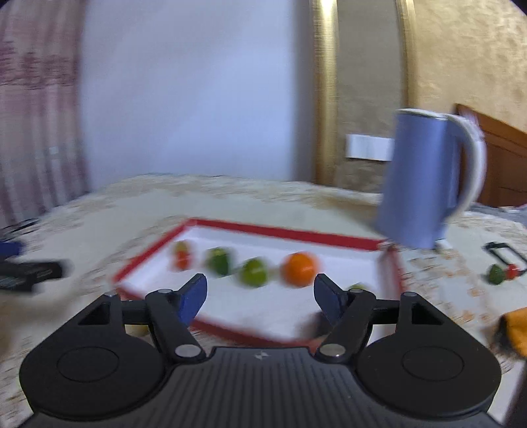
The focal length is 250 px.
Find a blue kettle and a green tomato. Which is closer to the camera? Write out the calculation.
Blue kettle: at (421, 178), depth ≈ 32.5 cm
Green tomato: at (253, 274), depth ≈ 27.7 cm
Compare the depths: 27.7 < 32.5
Closer: green tomato
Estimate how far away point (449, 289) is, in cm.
25.3
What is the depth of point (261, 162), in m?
1.01
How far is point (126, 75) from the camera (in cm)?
90.9
